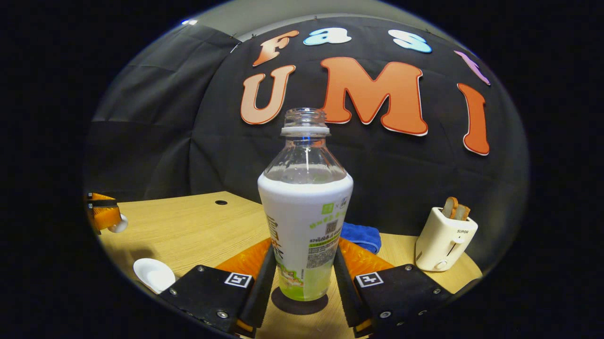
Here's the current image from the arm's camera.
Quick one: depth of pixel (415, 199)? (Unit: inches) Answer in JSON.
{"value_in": 14}
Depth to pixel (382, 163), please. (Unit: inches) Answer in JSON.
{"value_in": 15}
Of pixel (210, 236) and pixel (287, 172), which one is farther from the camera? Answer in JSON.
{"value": "pixel (210, 236)"}
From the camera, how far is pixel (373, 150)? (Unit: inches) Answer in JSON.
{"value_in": 16}
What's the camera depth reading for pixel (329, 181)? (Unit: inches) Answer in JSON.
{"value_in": 3}
